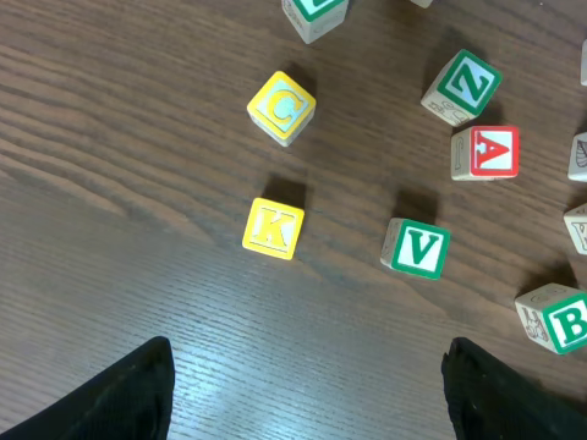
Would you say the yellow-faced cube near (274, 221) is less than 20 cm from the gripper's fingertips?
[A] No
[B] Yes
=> [B] Yes
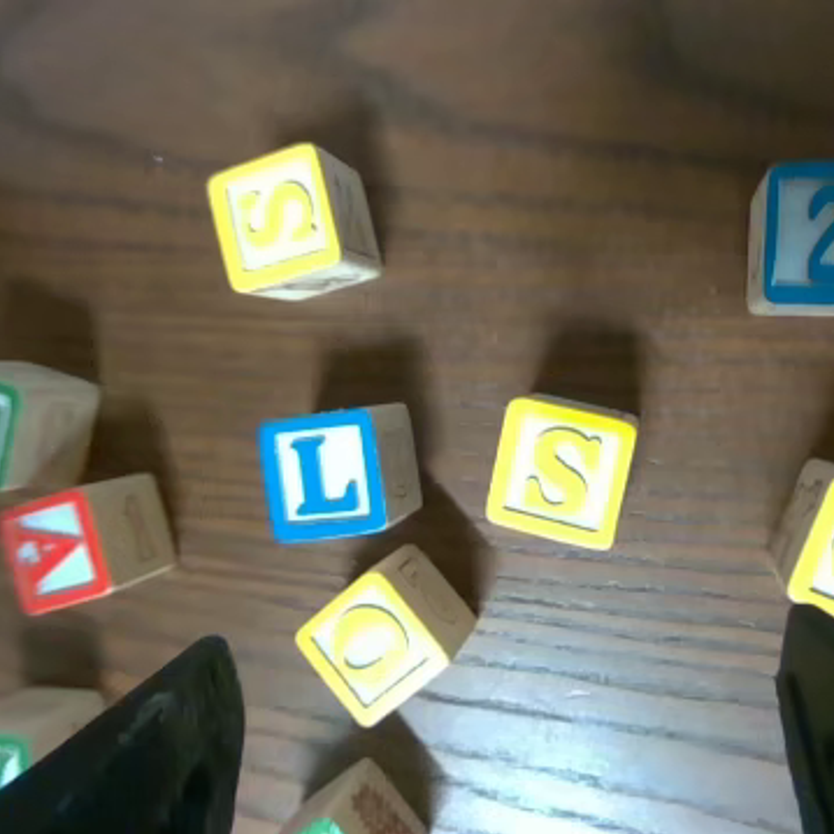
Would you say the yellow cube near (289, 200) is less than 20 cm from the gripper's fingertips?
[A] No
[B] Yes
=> [B] Yes
